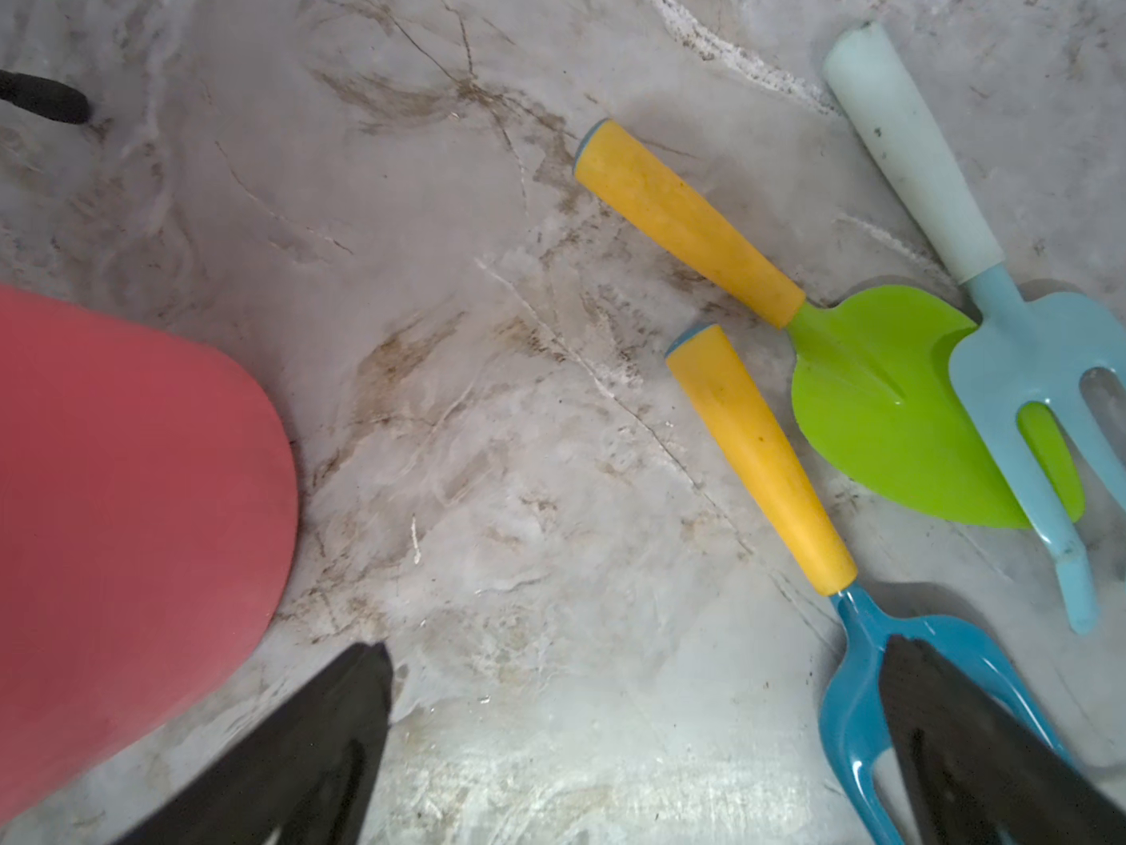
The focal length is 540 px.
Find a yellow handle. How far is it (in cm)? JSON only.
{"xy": [622, 173], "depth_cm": 19.9}
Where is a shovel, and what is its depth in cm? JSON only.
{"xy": [884, 419], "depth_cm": 20.4}
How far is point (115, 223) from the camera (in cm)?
27.9
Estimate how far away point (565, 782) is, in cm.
21.1
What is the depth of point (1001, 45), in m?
0.22
